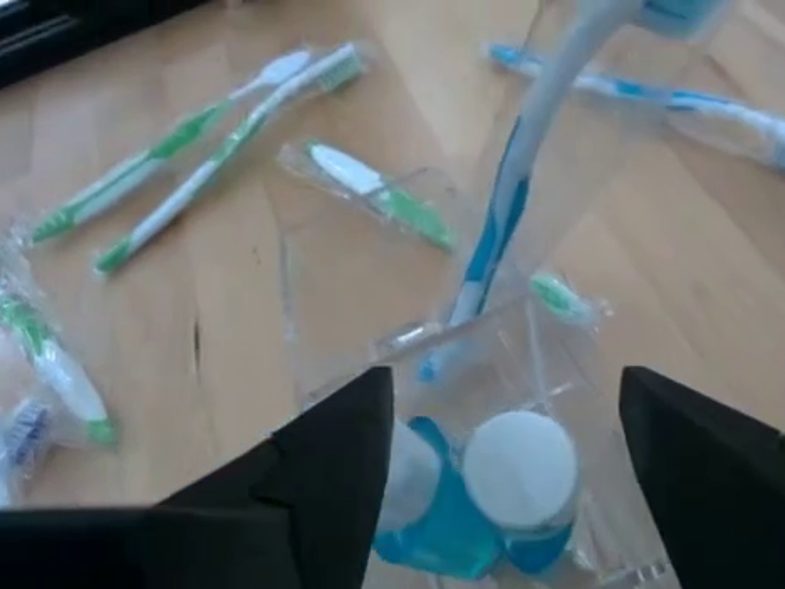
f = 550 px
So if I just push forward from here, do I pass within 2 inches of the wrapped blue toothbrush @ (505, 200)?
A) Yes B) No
A) Yes
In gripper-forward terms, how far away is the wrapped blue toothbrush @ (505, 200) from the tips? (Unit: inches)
0.9 inches.
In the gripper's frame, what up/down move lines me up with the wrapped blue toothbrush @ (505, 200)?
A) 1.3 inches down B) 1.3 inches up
B) 1.3 inches up
